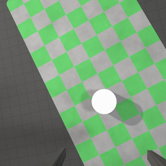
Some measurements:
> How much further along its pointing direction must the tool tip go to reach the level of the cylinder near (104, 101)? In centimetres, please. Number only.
7.0
